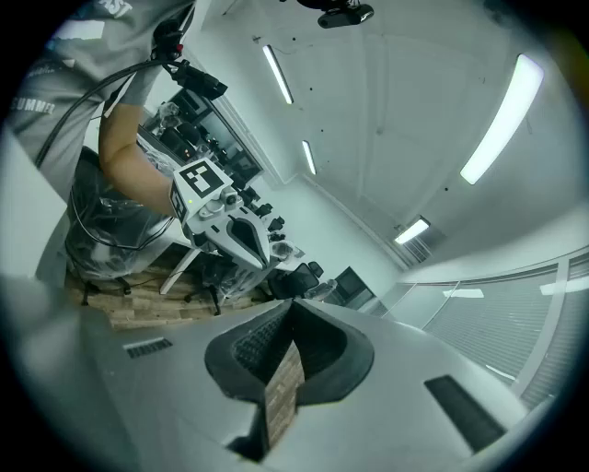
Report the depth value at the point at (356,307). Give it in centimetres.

approximately 387.8 centimetres

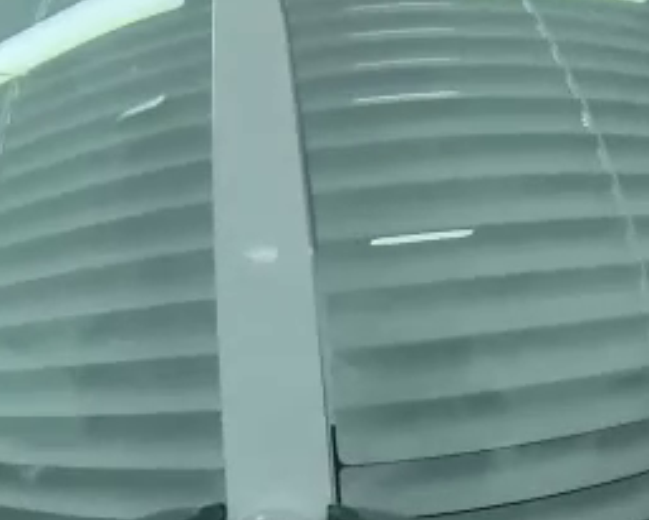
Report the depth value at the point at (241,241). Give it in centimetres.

approximately 11.7 centimetres

